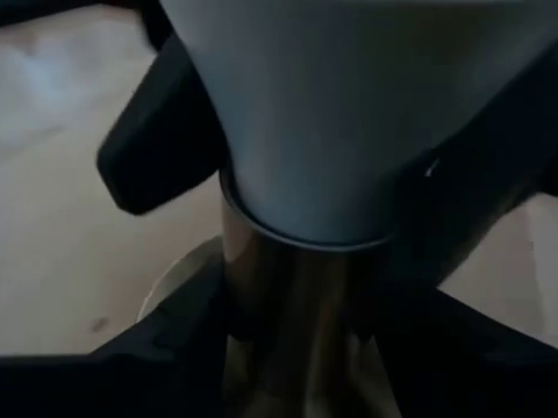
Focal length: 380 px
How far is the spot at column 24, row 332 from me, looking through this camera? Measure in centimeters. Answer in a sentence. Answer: Measured from the camera, the spot at column 24, row 332 is 13.0 cm away.
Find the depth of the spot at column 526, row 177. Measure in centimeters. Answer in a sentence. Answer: The spot at column 526, row 177 appears at a camera distance of 6.2 cm.
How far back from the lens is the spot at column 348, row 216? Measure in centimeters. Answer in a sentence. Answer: From the viewpoint of this photo, the spot at column 348, row 216 is 6.3 cm away.
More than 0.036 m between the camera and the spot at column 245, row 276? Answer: Yep
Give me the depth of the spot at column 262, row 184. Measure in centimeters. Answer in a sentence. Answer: The estimated depth of the spot at column 262, row 184 from the camera is 6.3 cm.
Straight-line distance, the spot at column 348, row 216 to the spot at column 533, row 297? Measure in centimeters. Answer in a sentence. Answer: The spot at column 533, row 297 lies at a distance from the spot at column 348, row 216 of about 12.7 cm.
